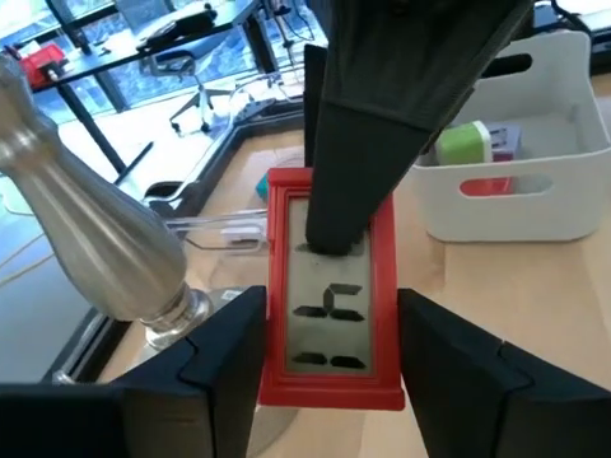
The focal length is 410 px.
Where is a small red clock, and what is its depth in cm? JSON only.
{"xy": [332, 337], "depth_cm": 10.1}
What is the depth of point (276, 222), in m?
0.110
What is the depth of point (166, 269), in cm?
22.5
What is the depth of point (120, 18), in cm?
323.6
